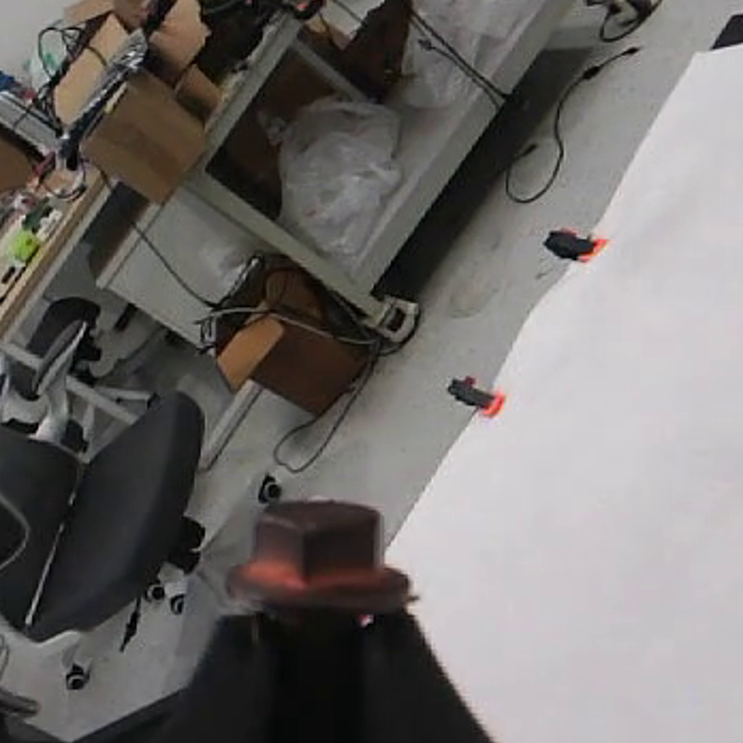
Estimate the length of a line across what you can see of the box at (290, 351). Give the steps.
Physical span ≈ 41.6 cm
Edge pixels: (235, 296), (337, 398)
Span in pixels = √((337 − 235)² + (398 − 296)²) = 144 px
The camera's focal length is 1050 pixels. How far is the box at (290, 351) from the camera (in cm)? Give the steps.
Distance = focal length × physical span / span in pixels = 1050 × 41.6 / 144 = 303.3 cm
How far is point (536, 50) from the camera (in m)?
2.837
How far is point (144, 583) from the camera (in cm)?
221.0
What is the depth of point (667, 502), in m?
0.544
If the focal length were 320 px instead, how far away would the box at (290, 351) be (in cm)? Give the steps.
Distance = focal length × physical span / span in pixels = 320 × 41.6 / 144 = 92.4 cm
